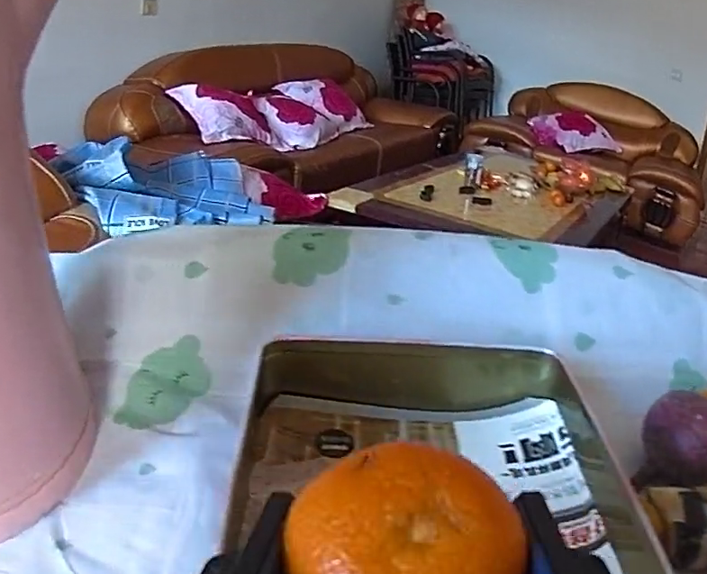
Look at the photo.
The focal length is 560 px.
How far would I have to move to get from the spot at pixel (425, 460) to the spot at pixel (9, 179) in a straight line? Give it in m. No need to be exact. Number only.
0.19

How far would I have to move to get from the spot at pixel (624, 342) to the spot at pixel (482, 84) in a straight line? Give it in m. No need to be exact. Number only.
4.06

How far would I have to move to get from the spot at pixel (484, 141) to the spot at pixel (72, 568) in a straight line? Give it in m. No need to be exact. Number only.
3.48

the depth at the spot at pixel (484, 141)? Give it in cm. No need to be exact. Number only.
336

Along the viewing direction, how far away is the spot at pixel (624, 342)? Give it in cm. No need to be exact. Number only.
32

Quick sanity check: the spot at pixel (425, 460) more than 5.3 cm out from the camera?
yes

